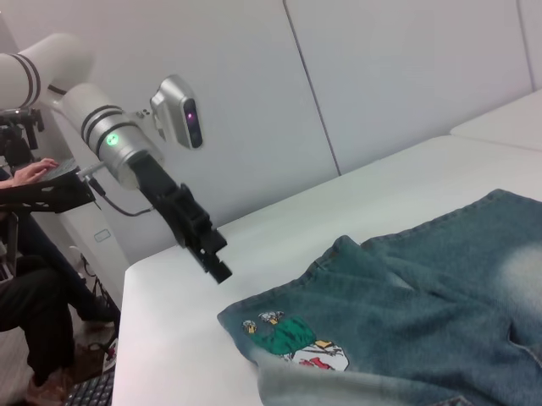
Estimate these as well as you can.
Could you estimate how far the seated person is from the camera? 1691 millimetres.
